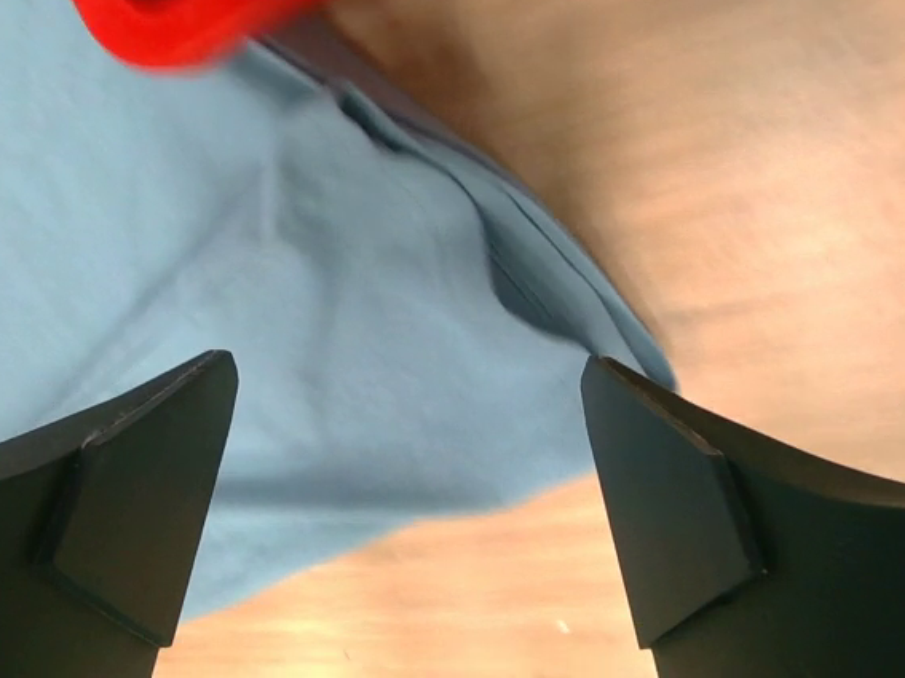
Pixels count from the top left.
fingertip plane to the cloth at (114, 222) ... 10.6 cm.
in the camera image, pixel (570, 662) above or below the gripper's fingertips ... Below.
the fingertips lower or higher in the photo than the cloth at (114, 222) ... Lower.
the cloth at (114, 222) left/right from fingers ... 12.3 cm left.
